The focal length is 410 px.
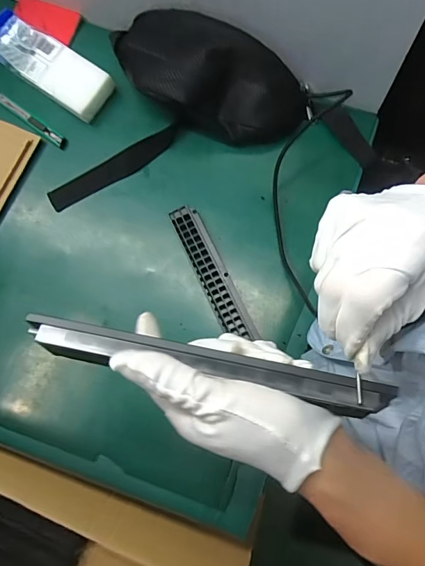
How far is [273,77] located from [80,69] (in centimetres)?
27.4

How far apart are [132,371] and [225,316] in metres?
0.313

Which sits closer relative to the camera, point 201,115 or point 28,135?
point 201,115

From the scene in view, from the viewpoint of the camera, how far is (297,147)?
0.581 metres

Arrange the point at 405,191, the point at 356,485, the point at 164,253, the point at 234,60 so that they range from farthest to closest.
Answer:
the point at 164,253
the point at 234,60
the point at 405,191
the point at 356,485

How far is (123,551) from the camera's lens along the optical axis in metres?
0.577

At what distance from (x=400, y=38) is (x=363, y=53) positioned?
47 millimetres

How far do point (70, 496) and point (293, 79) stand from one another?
670 mm

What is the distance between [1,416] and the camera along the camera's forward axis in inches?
22.50

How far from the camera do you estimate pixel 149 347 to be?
25.3 centimetres

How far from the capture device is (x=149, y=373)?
23.6 cm

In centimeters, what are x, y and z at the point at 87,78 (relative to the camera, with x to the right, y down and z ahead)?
(-17.3, -28.9, 60.2)

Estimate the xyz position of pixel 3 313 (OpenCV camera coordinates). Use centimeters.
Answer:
(-28.1, 4.2, 59.4)

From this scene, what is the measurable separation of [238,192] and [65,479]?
49.1 cm

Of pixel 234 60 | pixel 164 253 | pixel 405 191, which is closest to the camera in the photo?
pixel 405 191

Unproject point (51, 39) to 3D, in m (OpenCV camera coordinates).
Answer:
(-0.226, -0.345, 0.612)

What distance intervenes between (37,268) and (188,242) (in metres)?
0.215

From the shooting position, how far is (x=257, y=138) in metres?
0.579

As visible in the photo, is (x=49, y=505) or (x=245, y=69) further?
(x=49, y=505)

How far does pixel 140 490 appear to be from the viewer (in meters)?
0.537

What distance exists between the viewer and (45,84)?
0.614 m

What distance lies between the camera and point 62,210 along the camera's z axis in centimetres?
61.5
